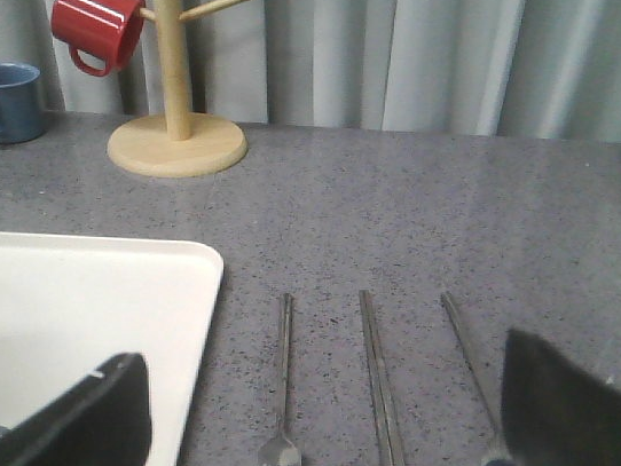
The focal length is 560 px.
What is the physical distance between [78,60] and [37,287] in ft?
0.909

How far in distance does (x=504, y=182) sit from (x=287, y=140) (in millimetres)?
252

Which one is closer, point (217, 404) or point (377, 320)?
point (217, 404)

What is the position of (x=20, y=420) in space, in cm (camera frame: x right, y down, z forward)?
(-16.6, 10.8, 32.9)

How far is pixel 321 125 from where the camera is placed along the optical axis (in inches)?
28.09

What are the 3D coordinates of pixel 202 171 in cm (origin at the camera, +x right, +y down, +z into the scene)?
(-11.3, -6.4, 59.0)

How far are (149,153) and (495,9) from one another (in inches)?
16.22

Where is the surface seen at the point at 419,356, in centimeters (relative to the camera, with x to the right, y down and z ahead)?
(7.5, 8.5, 38.6)

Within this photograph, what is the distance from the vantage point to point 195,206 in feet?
1.755

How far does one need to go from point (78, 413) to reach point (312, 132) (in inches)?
24.61

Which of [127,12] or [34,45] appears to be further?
[34,45]

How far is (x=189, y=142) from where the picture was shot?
0.622 m

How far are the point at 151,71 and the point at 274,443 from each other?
1.671ft

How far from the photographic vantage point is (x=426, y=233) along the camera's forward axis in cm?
51.6

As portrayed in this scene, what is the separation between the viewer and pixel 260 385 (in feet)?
1.179

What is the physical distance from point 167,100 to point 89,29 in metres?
0.101

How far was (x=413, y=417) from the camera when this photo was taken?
0.344 meters

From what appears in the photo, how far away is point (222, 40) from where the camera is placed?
654mm

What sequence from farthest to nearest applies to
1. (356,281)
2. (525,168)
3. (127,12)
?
(525,168) > (127,12) > (356,281)

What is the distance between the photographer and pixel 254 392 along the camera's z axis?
13.96 inches

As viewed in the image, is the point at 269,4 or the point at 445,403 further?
the point at 269,4

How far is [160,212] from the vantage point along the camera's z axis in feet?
1.719

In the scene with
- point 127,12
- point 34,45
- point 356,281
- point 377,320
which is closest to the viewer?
point 377,320
